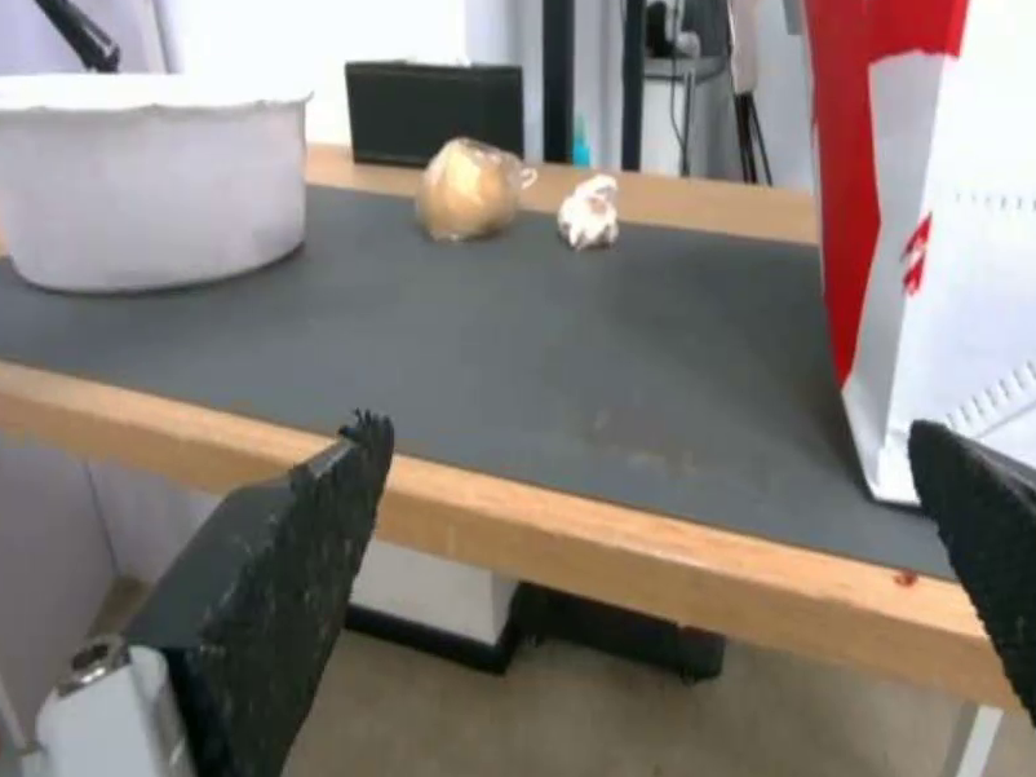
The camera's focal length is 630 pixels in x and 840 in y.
- The small crumpled tissue at (588, 216) — depth? Give it in cm. No need to be exact. Digits only.
= 55
- how wide the small crumpled tissue at (588, 216) is? Give it in cm. No need to be exact. Digits only.
= 5
